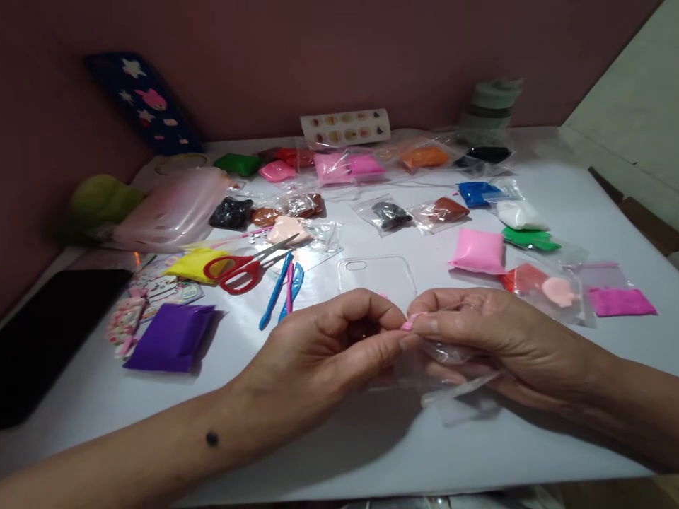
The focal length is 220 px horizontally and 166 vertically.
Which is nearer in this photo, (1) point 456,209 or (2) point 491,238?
(2) point 491,238

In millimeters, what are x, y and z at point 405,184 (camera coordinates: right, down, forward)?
(101, -140, 326)

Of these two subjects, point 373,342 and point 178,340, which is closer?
point 373,342

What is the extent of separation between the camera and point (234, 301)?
9.53 inches

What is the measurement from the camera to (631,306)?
175 millimetres

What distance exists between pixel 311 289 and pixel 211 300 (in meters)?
0.102

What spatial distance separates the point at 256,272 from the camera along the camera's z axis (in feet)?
0.825

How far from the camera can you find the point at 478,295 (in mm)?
138

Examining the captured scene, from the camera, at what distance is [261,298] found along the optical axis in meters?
0.242

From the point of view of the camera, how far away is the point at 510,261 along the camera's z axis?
223 mm

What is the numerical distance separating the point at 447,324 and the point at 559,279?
16.4 cm

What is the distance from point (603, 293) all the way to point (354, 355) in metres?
0.257

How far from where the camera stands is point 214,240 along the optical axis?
0.299 m

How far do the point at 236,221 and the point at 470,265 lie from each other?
0.282m

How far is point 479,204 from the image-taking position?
266 millimetres

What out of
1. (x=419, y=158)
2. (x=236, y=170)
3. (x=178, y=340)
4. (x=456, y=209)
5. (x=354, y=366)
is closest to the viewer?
(x=354, y=366)

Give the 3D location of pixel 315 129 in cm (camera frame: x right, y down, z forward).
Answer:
(-3.6, -26.9, 37.1)

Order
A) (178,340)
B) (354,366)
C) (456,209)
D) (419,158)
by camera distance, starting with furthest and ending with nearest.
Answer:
1. (419,158)
2. (456,209)
3. (178,340)
4. (354,366)

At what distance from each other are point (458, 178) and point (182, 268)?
1.265 ft

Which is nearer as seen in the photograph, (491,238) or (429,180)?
(491,238)

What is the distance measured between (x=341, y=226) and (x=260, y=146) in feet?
1.013

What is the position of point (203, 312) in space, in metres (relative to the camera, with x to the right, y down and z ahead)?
(-0.120, 0.070, 0.221)

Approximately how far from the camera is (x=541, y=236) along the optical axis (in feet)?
0.755
